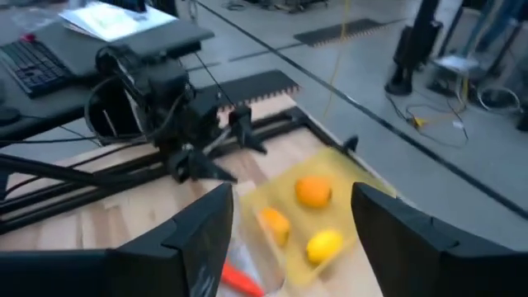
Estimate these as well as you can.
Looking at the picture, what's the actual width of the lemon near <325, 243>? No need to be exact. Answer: 43 mm.
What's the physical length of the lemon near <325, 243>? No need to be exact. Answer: 69 mm.
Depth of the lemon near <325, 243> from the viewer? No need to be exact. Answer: 456 mm.
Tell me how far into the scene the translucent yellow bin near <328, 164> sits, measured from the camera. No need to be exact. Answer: 646 mm.
